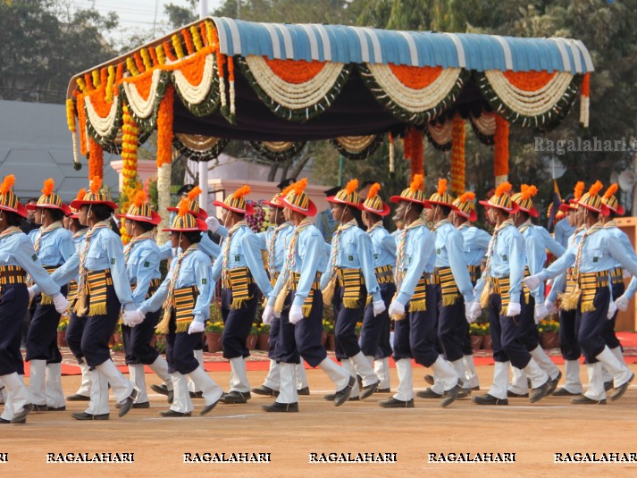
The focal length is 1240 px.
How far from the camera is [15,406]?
9909 mm

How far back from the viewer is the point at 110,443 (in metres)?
8.76

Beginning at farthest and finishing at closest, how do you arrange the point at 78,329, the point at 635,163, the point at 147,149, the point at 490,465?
the point at 147,149, the point at 635,163, the point at 78,329, the point at 490,465

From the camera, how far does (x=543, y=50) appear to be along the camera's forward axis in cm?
1838

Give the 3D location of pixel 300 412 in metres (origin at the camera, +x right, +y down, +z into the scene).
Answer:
(-0.16, 1.51, 10.85)

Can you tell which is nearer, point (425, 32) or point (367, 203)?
point (367, 203)

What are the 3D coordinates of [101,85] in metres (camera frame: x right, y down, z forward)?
(-3.36, -2.38, 19.42)

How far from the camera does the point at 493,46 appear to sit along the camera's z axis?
1817 centimetres

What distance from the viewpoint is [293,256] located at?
1123 centimetres

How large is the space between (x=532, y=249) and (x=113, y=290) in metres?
4.02

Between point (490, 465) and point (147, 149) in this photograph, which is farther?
point (147, 149)

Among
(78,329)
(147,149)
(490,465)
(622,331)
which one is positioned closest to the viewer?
(490,465)

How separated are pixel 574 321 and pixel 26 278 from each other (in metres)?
5.12

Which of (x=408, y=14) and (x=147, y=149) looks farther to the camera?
(x=147, y=149)

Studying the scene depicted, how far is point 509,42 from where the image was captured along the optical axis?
60.2 feet

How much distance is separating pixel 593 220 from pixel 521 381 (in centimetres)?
181

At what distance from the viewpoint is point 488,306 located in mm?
11852

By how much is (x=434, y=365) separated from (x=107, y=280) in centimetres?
311

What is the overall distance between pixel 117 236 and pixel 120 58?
823 cm

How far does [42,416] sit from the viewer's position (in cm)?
1062

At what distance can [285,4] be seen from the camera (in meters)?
41.8

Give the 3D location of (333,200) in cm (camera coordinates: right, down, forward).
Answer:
(14, -35, 1135)

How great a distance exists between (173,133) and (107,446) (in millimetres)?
12557
